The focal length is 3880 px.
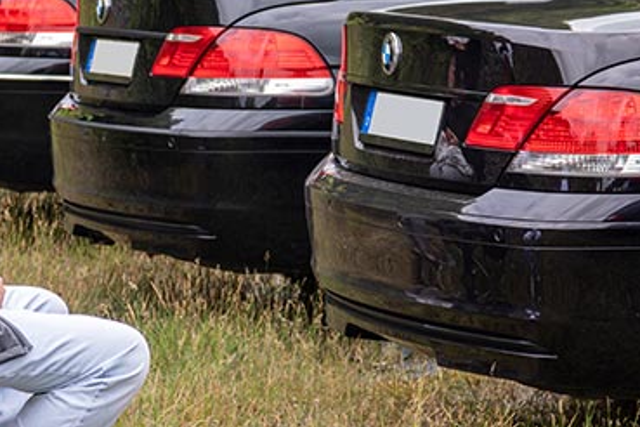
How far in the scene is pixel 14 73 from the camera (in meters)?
14.0

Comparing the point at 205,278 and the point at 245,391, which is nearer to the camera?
the point at 245,391

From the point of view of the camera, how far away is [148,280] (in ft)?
44.4

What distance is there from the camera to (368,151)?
32.2 ft

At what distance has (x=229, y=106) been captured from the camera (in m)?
11.6

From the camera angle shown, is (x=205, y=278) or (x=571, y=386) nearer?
(x=571, y=386)

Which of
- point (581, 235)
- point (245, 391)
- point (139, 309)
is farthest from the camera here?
point (139, 309)

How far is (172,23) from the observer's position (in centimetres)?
1186

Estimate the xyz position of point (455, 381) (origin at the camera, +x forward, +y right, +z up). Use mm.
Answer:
(11174, 388, -481)

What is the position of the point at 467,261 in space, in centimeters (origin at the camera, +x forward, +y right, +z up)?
(905, 34, -11)

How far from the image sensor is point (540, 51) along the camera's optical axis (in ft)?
29.5

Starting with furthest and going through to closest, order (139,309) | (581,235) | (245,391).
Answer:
(139,309) > (245,391) > (581,235)

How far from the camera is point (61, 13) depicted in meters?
13.9

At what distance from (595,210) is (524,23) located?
67 centimetres

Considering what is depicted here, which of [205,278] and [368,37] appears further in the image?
[205,278]

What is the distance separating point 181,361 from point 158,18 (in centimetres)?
122

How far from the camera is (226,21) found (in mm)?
11651

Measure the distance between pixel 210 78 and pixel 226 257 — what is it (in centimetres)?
55

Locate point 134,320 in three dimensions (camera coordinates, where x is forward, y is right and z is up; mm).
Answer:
(12334, -590, -339)

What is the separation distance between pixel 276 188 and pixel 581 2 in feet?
6.33

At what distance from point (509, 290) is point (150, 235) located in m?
3.17

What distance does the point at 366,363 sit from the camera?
38.2 ft

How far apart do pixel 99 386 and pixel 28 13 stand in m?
5.66
